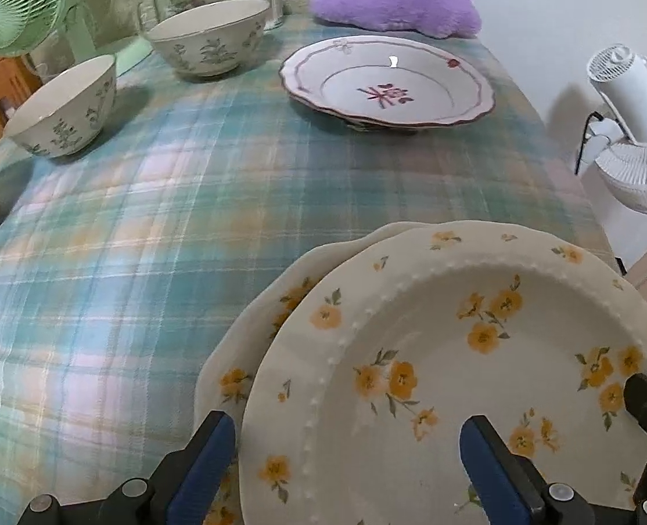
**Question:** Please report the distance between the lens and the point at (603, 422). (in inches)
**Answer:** The point at (603, 422) sits about 4.4 inches away.

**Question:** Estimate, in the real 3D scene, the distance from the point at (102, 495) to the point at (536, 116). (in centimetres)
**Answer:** About 45.5 centimetres, straight-line.

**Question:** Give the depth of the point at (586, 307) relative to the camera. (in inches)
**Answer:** The camera is 5.0 inches from the point at (586, 307).

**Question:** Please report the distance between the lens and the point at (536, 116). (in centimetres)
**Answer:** Depth: 29.5 centimetres.

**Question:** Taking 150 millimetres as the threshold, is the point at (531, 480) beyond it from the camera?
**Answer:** No

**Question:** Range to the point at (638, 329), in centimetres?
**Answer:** 11.4 centimetres, roughly.

